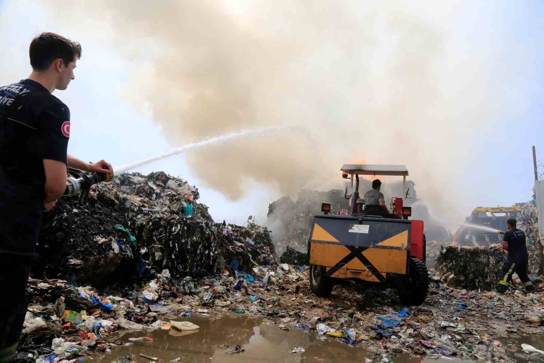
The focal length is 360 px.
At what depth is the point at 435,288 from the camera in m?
7.50

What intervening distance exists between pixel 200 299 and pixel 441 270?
6015 mm

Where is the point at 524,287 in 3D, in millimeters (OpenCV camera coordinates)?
(5666, 2374, 7977)

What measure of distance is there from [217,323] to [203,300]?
99 centimetres

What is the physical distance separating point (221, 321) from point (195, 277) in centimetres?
185

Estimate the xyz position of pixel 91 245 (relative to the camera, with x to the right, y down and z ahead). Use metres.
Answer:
(-2.46, 0.87, 4.86)

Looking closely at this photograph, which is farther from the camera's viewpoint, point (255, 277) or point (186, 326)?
point (255, 277)

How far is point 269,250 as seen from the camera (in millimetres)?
10219

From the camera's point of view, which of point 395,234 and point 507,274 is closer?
point 395,234

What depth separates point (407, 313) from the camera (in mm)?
5223

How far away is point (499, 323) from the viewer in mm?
5203

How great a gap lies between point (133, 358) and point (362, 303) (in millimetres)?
3813

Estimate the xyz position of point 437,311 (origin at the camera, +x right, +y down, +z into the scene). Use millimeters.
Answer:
(2542, 1992, 5480)

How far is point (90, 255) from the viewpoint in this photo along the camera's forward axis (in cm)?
473

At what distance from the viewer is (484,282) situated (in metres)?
7.96

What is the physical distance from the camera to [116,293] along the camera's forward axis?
193 inches

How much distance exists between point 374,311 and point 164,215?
399 cm

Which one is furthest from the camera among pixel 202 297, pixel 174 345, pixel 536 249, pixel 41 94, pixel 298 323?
pixel 536 249

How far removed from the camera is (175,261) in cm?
604

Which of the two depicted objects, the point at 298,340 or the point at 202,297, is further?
the point at 202,297

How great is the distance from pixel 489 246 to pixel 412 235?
3552mm

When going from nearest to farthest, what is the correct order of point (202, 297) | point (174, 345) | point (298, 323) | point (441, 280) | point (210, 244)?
point (174, 345)
point (298, 323)
point (202, 297)
point (210, 244)
point (441, 280)

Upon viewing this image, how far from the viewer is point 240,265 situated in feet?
26.0
